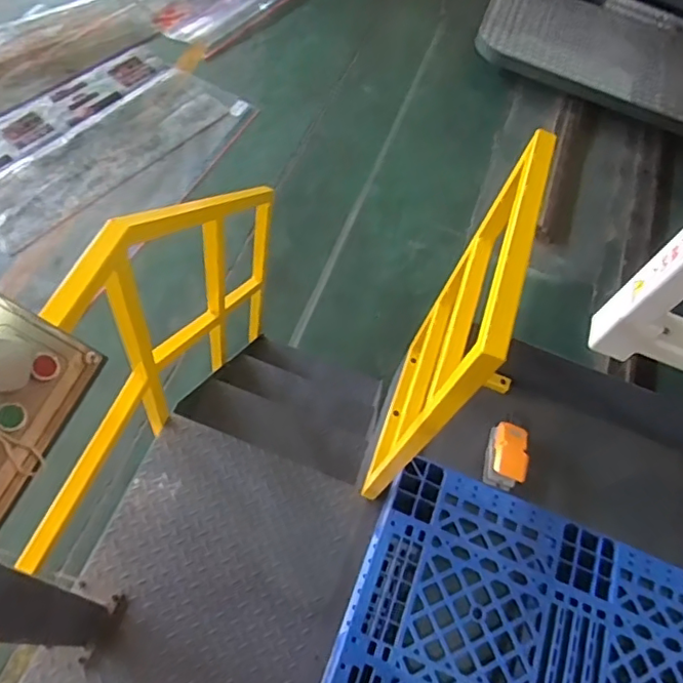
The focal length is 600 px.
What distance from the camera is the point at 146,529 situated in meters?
1.66

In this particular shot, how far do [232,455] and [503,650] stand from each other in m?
0.91

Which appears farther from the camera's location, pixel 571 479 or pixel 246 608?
pixel 571 479

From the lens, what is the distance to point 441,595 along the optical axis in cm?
156.5

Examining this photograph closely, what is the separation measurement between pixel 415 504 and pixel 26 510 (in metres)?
1.54

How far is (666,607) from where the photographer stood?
1666 millimetres

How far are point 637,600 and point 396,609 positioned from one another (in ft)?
2.29

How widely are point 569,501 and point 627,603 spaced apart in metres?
0.39

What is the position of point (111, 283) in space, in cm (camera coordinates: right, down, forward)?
(-42.0, -10.6, 108.9)

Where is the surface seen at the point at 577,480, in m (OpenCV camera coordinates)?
(0.808, 0.475, 2.040)

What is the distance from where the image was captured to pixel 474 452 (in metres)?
1.92

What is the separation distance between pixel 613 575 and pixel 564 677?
31.3 cm

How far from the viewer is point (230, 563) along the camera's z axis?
5.425 ft

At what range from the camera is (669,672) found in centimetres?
160.5

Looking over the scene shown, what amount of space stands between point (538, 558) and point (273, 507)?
2.501ft

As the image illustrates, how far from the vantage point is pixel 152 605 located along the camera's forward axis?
156.9 cm

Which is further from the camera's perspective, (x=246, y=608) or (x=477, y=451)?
(x=477, y=451)

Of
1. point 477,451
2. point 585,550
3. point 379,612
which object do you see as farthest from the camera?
point 477,451

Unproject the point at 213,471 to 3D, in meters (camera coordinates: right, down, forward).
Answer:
(-0.377, 0.384, 1.764)

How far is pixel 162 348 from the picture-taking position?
1.94 m

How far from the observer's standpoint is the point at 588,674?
1.56m

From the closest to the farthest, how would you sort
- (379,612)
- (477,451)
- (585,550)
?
(379,612) → (585,550) → (477,451)
